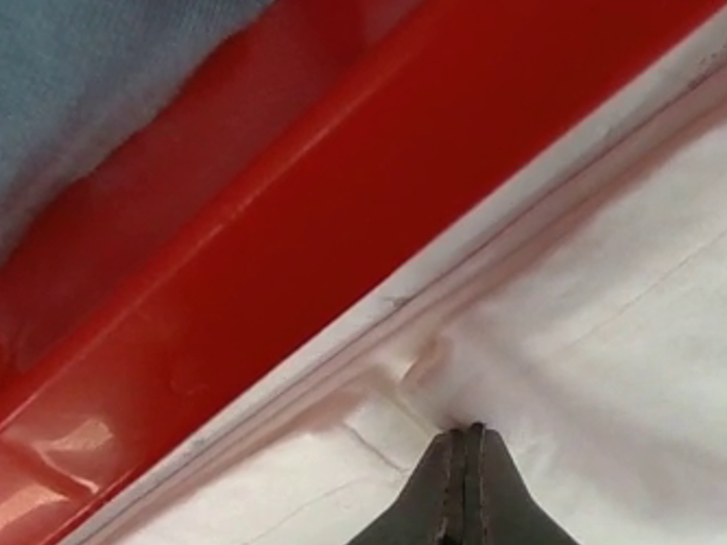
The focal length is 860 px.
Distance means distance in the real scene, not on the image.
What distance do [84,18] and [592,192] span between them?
0.083 meters

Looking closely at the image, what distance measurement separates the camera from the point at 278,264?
65mm

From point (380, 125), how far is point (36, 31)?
41mm

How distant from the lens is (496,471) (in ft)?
0.389

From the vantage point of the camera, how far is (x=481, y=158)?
0.061 meters

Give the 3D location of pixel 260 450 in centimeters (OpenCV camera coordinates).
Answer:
(-1.9, 3.4, 16.3)

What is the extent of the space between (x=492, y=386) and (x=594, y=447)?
2.5cm

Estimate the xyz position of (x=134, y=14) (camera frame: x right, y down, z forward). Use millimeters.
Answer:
(-21, -24, 86)

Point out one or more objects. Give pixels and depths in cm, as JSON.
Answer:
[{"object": "red crate", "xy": [483, 62], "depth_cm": 5.8}]

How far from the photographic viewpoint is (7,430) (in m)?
0.074

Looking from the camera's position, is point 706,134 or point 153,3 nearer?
point 153,3

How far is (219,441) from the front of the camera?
0.172 meters

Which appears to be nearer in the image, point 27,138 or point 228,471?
point 27,138

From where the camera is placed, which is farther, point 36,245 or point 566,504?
point 566,504

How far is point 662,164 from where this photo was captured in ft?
0.436

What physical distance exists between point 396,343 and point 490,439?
25 mm

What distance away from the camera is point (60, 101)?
87 mm

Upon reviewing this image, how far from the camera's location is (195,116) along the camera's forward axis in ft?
0.313
